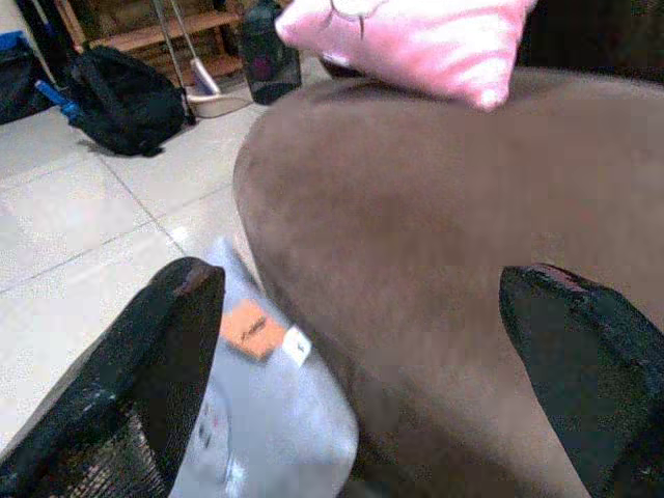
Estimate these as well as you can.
Quick one: depth of the point at x=545, y=170?
[a] 347 mm
[b] 679 mm
-> a
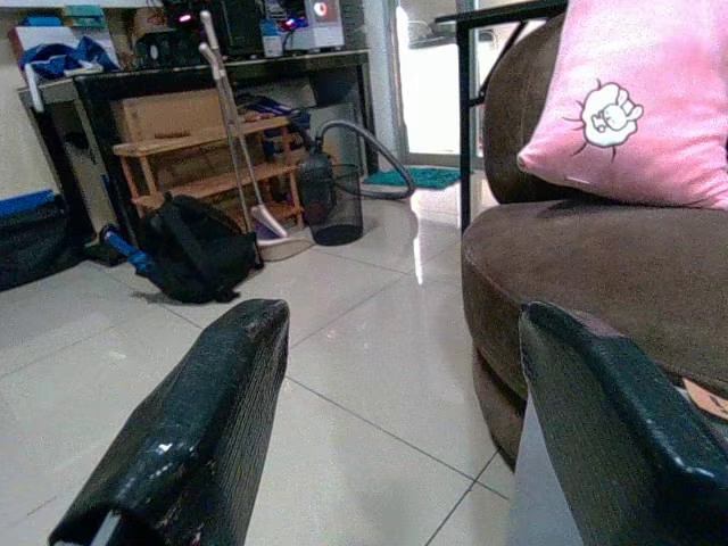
Quick one: depth of the point at x=196, y=404?
[a] 33 mm
[b] 62 mm
[c] 117 mm
-> b
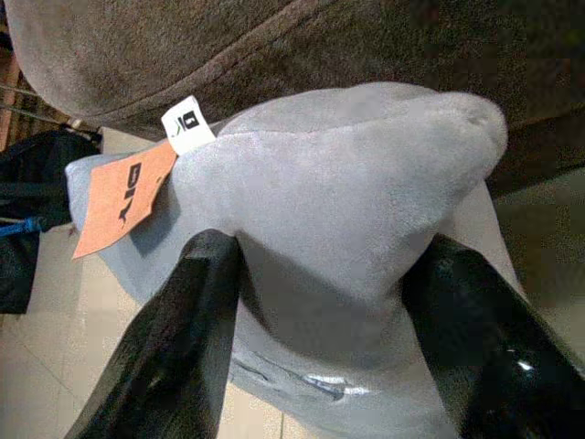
Quick one: depth of the point at x=434, y=122?
[a] 66 mm
[b] 25 mm
[c] 41 mm
-> a
